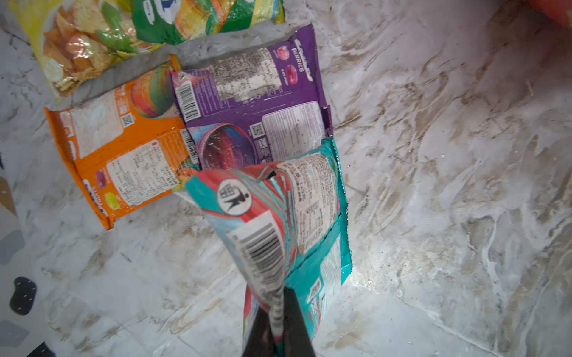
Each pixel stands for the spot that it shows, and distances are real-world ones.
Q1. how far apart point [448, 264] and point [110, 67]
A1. 44 centimeters

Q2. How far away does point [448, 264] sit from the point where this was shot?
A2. 22 centimeters

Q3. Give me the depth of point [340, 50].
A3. 22 centimeters

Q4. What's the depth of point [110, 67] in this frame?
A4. 24 centimeters

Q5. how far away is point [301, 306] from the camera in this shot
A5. 10 centimeters

